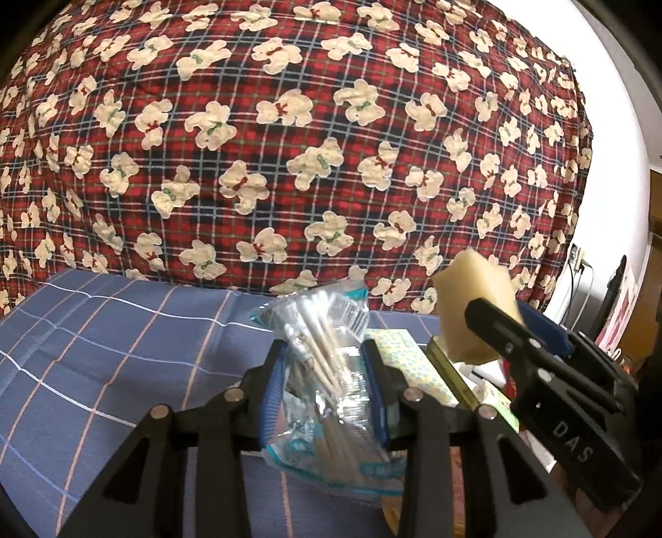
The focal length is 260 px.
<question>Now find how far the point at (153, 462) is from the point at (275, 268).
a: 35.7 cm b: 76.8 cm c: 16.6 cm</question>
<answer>a</answer>
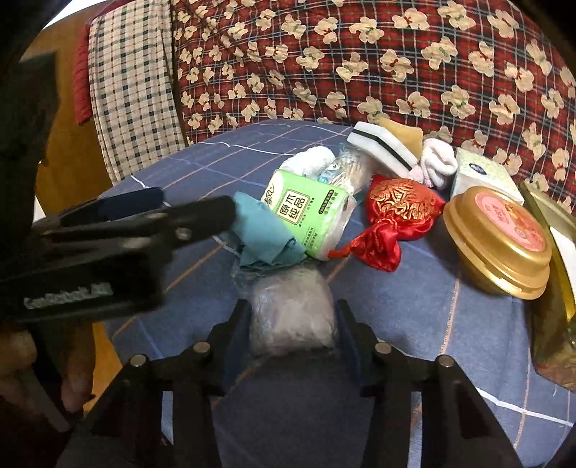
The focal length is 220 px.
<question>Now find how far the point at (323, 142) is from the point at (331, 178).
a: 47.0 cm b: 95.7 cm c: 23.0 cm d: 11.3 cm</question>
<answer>c</answer>
